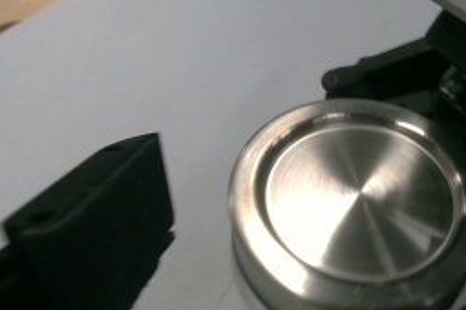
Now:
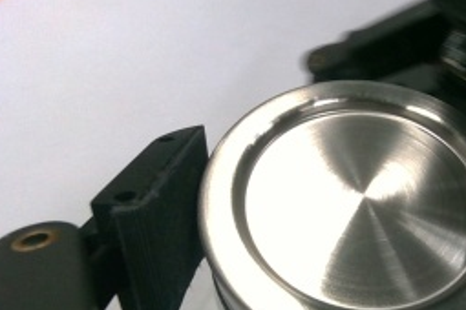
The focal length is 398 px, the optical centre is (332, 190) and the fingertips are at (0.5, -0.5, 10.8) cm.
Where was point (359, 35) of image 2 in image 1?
[367, 62]
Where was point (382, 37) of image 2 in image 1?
[388, 65]
